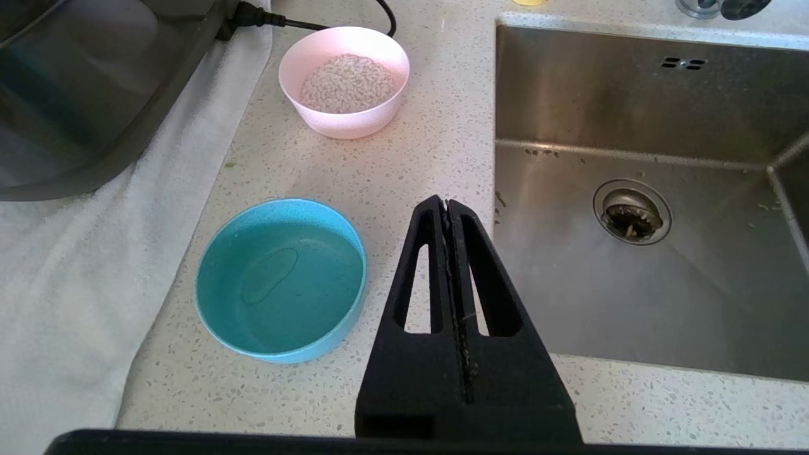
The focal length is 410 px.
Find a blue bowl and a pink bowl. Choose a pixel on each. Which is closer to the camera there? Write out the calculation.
Blue bowl: pixel (279, 286), depth ~ 32.4 cm
Pink bowl: pixel (335, 42), depth ~ 43.6 cm
Compare the depths: 32.4 < 43.6
Closer: blue bowl
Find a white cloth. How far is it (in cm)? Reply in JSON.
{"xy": [93, 247], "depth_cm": 33.8}
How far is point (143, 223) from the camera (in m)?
0.351
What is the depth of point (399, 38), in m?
0.485
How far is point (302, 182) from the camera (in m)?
0.382
